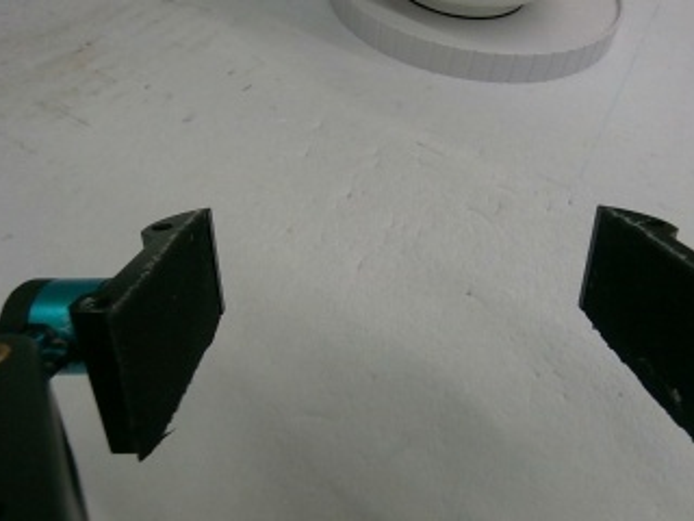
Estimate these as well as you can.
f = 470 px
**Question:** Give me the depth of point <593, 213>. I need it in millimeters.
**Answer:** Approx. 179 mm

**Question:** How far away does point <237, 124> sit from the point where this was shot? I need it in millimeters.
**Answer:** Approx. 200 mm

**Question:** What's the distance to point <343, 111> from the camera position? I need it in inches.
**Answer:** Approx. 8.2 in

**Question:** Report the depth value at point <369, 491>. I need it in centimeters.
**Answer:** Approx. 11.7 cm

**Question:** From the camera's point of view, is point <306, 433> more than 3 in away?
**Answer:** Yes

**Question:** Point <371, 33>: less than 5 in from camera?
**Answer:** No

